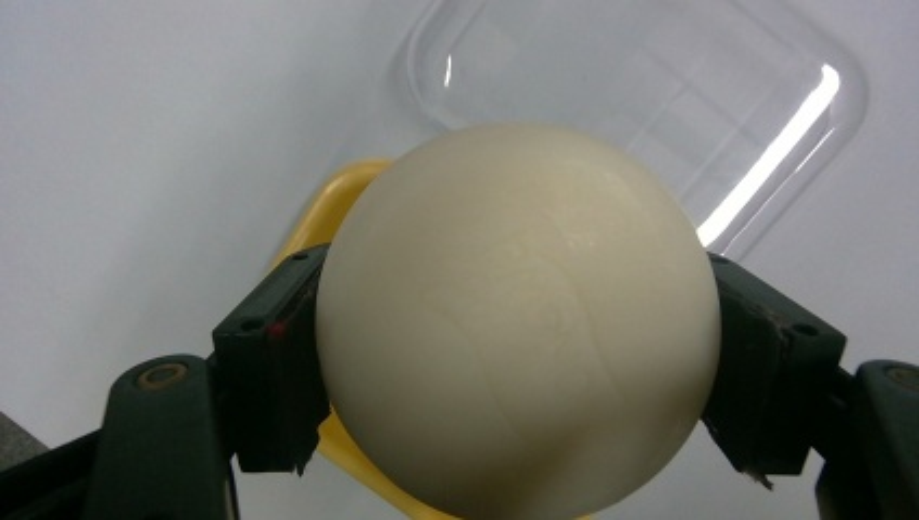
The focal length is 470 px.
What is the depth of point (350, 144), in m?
0.179
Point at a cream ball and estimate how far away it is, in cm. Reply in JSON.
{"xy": [519, 319], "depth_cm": 6.8}
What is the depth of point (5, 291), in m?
0.200
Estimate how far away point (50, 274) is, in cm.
19.8
